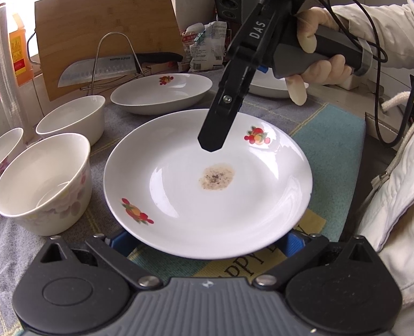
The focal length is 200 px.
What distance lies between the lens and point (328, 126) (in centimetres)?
28.0

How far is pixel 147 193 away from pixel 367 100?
0.692 meters

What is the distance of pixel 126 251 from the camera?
10.4cm

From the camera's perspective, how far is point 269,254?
126mm

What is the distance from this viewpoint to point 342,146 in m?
0.238

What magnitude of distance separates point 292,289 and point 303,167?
0.398ft

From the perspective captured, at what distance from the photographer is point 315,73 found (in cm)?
14.8

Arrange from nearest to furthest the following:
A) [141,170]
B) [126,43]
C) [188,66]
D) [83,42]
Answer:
1. [141,170]
2. [83,42]
3. [126,43]
4. [188,66]

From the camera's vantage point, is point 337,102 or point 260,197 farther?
point 337,102

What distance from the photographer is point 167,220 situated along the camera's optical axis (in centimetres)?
14.3

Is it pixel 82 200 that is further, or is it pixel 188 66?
pixel 188 66

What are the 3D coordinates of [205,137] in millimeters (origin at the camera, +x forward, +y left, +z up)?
(130, 1, 20)

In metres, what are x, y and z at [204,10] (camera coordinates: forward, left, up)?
(0.512, 0.009, 0.533)

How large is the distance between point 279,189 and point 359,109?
43.3cm

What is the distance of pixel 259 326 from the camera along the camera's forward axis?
0.037m

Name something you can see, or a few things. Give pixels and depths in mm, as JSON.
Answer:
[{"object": "knife", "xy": [103, 69], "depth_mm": 324}, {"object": "white plate", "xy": [207, 183], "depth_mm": 174}]

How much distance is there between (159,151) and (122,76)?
0.939 feet

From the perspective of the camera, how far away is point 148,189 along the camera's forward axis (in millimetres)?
166
